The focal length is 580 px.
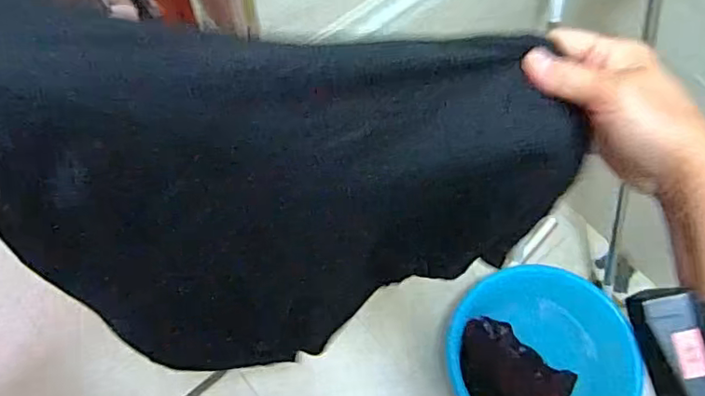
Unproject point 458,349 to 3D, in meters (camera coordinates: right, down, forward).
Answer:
(0.250, 0.361, 1.360)

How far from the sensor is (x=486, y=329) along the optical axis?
1420mm

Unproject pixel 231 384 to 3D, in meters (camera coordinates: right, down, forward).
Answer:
(-0.299, 0.462, 1.404)

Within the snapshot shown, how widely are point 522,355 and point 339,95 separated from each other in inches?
39.56

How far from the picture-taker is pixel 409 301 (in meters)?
1.392

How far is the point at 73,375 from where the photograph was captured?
145.3cm

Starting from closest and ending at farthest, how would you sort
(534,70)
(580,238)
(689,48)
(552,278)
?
(534,70)
(689,48)
(552,278)
(580,238)

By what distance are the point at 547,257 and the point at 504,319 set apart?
0.246 meters

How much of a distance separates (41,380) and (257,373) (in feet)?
1.828

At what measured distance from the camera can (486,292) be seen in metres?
1.431

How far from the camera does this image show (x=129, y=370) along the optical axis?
1.387 meters

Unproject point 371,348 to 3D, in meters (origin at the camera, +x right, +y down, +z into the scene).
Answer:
(0.047, 0.372, 1.413)

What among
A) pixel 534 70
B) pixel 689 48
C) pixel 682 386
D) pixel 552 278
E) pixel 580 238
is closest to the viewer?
pixel 682 386

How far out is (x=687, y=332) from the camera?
0.992ft

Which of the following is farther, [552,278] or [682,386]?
[552,278]

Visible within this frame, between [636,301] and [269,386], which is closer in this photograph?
[636,301]

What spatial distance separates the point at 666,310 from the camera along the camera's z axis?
30.5cm

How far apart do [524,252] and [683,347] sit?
4.211 feet

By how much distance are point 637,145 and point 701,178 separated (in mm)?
36

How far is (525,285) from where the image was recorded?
141.1cm

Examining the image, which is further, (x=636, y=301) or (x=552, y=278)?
(x=552, y=278)

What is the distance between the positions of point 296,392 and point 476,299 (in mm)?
508

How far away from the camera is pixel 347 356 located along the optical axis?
56.05 inches
